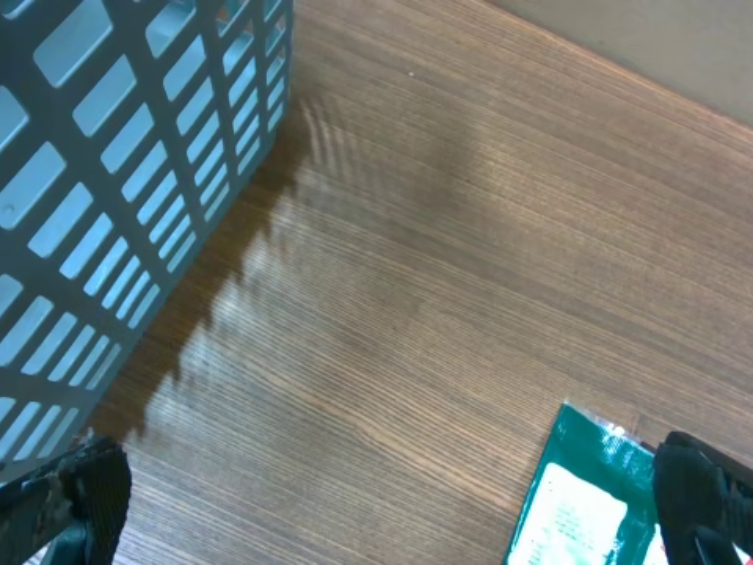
Relative to the claw's center line in the wrist camera, how far up or down is the green packet in centimeters? Positive means up.
Answer:
-18.6
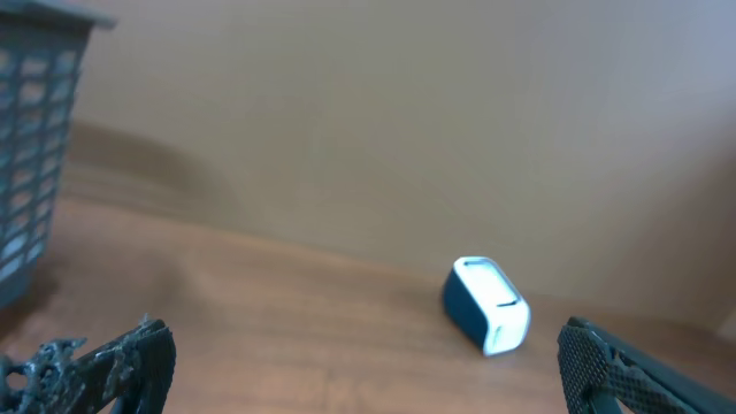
Relative to the claw's center line in the wrist camera, how far up or down is the basket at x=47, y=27 in centimeters? Count up as positive.
Answer:
7.2
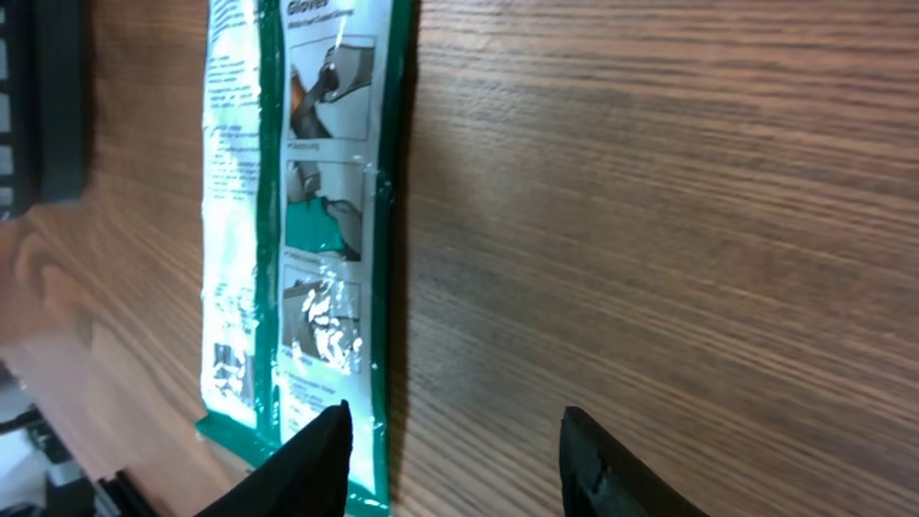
Relative to the claw's center line in the wrist camera, how far up or down is the package in centimeters? Positive means up.
Answer:
6.3
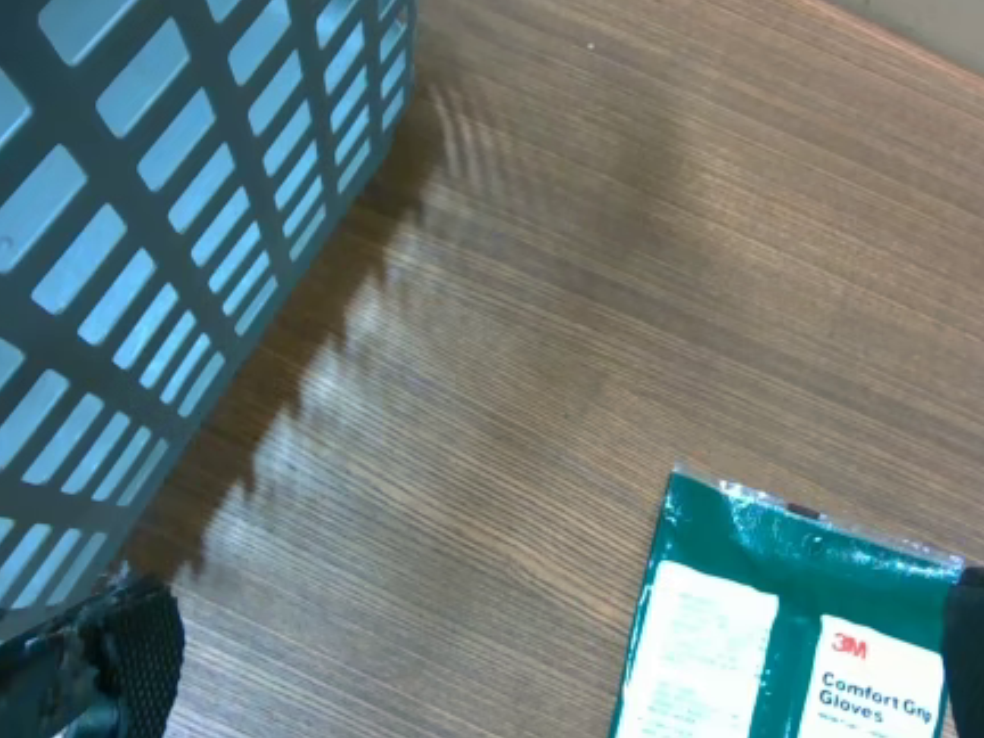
Relative to the claw's center line in the wrist camera, how far up or down is the package in centimeters? Positive means up.
Answer:
-17.7
